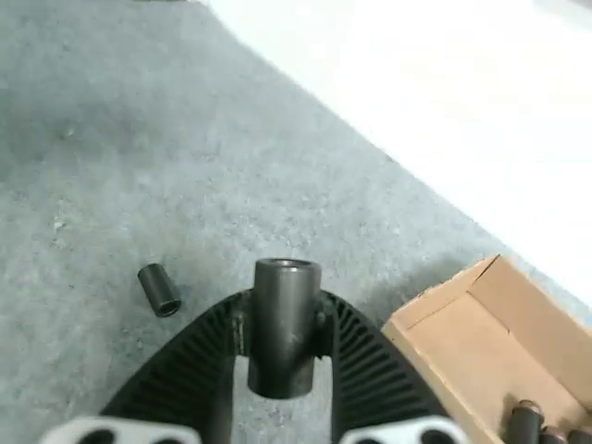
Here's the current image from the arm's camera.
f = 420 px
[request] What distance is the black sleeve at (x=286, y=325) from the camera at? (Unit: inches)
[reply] 4.5 inches
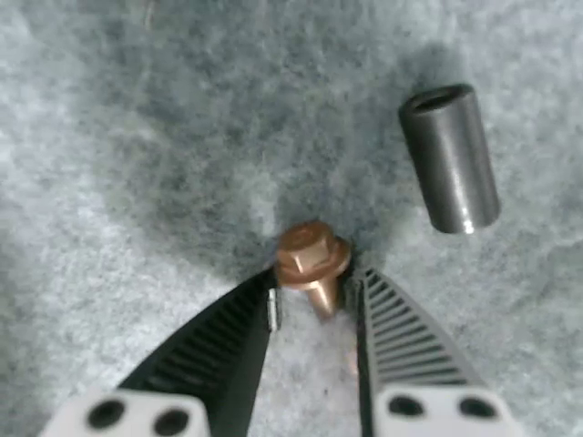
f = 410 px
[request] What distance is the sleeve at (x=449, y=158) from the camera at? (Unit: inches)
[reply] 4.1 inches
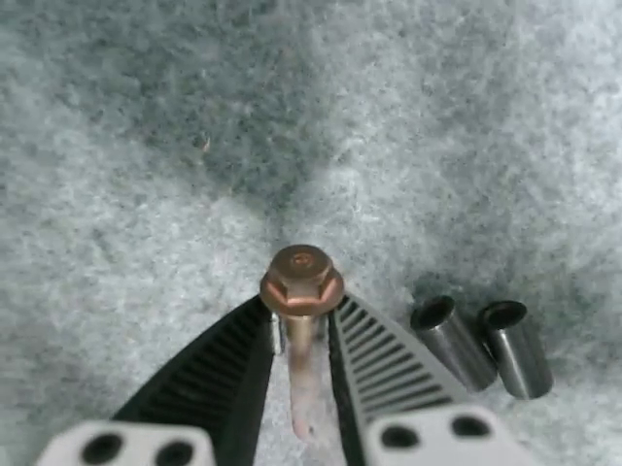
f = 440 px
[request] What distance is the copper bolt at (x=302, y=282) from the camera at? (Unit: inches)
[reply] 4.2 inches
